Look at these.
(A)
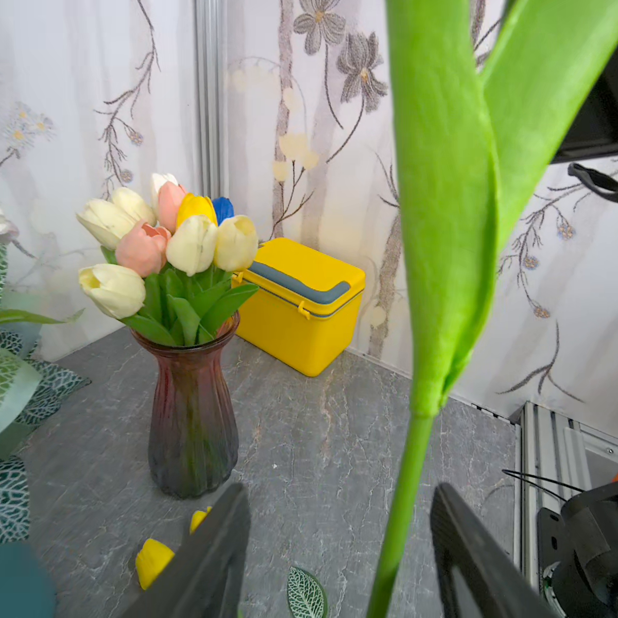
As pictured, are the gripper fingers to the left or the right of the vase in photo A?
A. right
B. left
A.
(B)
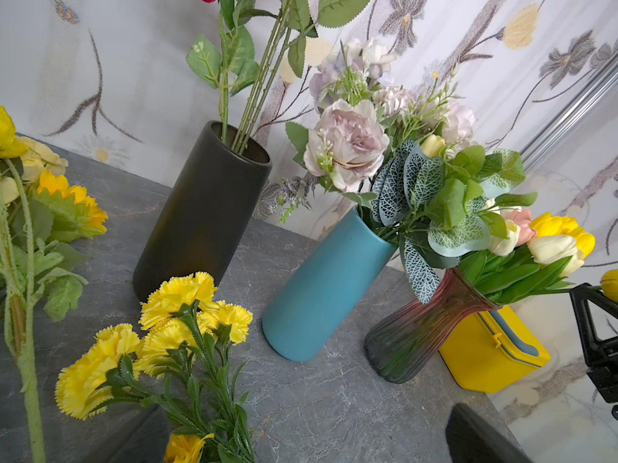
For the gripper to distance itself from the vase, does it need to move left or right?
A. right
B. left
A.
